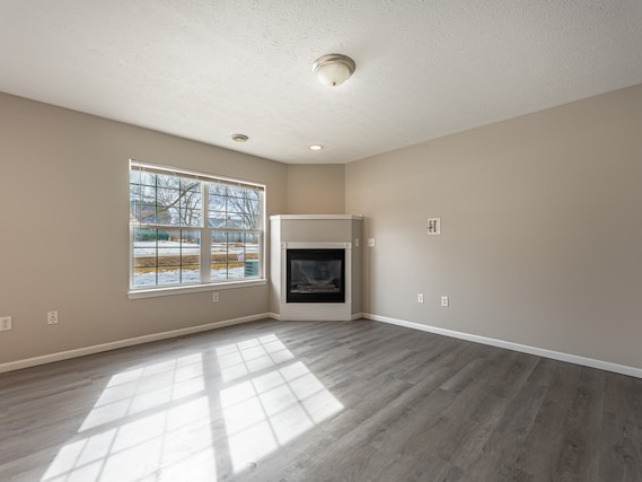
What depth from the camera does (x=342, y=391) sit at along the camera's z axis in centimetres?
236

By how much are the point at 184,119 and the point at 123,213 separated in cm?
125

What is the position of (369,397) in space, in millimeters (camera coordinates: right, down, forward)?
(360, 1171, 2271)

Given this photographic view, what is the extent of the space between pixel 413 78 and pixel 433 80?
7.3 inches

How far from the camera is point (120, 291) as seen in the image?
331cm

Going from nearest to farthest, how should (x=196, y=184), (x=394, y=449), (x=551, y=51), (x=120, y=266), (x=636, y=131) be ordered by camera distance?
(x=394, y=449)
(x=551, y=51)
(x=636, y=131)
(x=120, y=266)
(x=196, y=184)

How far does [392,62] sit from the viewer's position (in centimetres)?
227

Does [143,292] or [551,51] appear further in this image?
[143,292]

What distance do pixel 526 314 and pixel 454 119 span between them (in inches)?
87.2

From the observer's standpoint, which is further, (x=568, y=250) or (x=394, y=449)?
(x=568, y=250)

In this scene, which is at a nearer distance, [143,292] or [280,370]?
[280,370]

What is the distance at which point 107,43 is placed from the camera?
2.02 m

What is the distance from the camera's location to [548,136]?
306 centimetres

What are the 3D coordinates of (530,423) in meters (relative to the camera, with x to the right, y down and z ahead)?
(1.34, 1.17, 1.96)

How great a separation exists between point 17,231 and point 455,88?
13.6ft

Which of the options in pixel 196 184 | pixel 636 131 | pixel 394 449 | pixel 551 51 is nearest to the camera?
pixel 394 449

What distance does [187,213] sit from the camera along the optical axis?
3.92 metres

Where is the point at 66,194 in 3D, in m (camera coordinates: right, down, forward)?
(-2.54, -0.46, 2.98)

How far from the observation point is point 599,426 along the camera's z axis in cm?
195

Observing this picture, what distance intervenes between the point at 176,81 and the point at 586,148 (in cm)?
372

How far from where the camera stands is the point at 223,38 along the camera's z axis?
78.6 inches

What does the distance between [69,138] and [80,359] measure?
7.19 ft

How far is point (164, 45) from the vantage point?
206 cm
